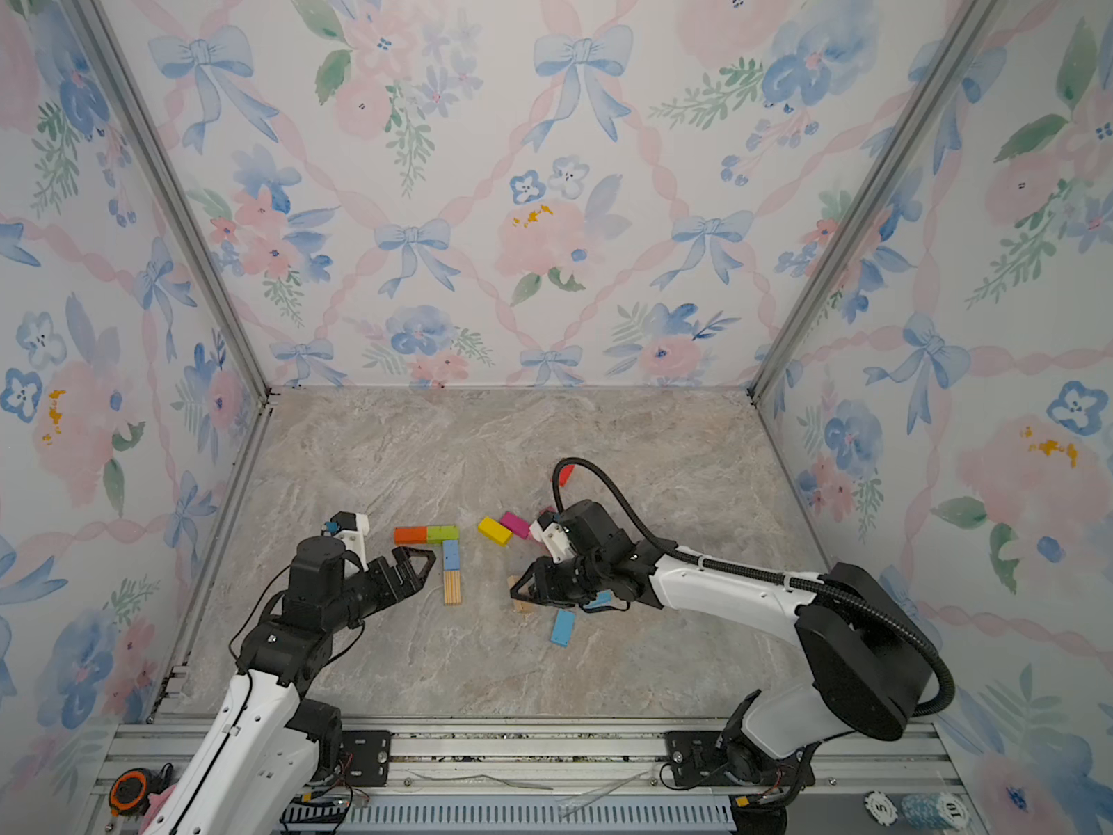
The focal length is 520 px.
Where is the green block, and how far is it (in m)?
(435, 534), 0.982 m
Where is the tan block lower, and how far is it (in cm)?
(451, 579), 92.3 cm
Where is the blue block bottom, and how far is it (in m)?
(566, 622), 0.884 m
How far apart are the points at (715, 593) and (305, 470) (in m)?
0.828
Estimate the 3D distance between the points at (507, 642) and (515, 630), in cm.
2.6
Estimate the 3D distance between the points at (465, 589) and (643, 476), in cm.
44.4
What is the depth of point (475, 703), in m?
0.810
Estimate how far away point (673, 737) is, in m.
0.776
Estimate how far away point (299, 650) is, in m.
0.560
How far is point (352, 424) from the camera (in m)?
1.172
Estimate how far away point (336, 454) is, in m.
1.120
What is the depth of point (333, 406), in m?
1.208
